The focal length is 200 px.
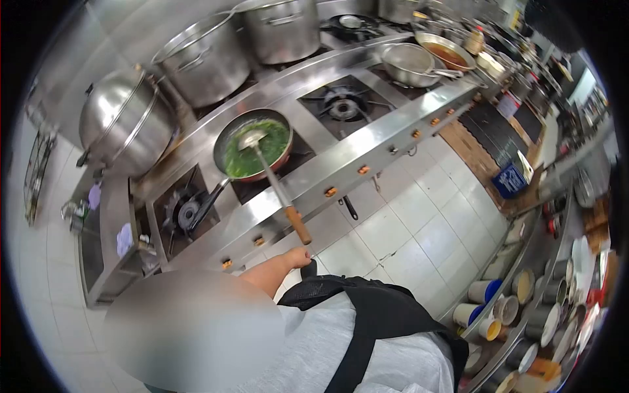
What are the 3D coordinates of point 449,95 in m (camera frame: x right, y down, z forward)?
(0.660, -0.539, 0.733)

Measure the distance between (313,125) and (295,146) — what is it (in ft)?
0.367

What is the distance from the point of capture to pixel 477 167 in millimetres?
1330

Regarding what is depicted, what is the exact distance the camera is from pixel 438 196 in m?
1.301

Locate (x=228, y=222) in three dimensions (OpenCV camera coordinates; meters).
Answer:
(-0.291, 0.062, 0.626)

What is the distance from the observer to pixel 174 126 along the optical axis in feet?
2.214

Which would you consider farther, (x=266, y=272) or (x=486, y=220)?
(x=486, y=220)

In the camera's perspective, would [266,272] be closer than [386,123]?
Yes

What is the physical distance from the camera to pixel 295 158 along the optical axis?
0.666 meters

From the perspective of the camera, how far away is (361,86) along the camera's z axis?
2.589 feet

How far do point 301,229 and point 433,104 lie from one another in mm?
805

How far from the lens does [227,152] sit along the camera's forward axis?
662mm

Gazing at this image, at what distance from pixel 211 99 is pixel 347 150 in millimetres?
615

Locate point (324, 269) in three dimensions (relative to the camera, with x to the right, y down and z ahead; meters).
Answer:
(0.055, 0.422, 1.253)

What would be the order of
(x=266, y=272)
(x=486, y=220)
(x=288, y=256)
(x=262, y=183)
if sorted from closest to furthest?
(x=266, y=272) → (x=288, y=256) → (x=262, y=183) → (x=486, y=220)

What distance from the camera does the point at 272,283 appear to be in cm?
39.6

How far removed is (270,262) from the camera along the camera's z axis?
0.449 meters

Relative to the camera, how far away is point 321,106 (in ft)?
2.487

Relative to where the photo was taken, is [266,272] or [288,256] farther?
[288,256]

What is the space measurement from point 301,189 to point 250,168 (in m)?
0.186

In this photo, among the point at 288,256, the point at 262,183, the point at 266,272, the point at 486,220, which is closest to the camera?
the point at 266,272

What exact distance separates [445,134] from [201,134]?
182.9 cm

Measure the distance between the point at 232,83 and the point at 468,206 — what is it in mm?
1714
